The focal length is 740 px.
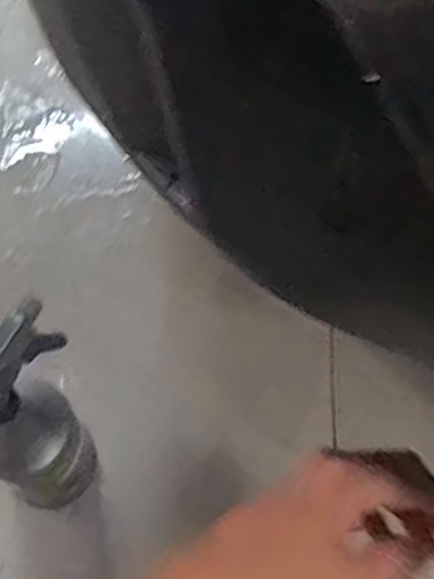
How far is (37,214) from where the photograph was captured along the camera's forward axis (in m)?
0.94

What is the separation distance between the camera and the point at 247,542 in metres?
0.35

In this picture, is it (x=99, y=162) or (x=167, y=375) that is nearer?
(x=167, y=375)

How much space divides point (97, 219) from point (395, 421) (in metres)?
0.42

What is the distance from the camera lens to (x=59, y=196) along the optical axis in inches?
37.52

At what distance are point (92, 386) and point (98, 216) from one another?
0.727ft

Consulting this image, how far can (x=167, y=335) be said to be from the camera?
86.5 cm

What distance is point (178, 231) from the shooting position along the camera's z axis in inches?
35.71

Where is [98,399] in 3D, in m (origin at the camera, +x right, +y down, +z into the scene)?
(-0.135, 0.121, 0.844)

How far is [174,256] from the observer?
895mm

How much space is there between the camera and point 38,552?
2.530 feet

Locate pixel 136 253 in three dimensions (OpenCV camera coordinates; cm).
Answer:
(-10.1, -4.5, 90.6)

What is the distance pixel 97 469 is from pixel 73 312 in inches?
7.30

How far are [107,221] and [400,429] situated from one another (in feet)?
1.38

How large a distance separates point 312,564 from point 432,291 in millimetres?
186

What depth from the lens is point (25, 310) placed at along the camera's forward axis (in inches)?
21.08

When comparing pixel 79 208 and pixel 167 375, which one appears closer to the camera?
pixel 167 375

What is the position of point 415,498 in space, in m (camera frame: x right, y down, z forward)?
(0.093, 0.097, 0.376)

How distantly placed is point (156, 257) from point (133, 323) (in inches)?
3.39

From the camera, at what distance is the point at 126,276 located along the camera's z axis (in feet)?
2.94
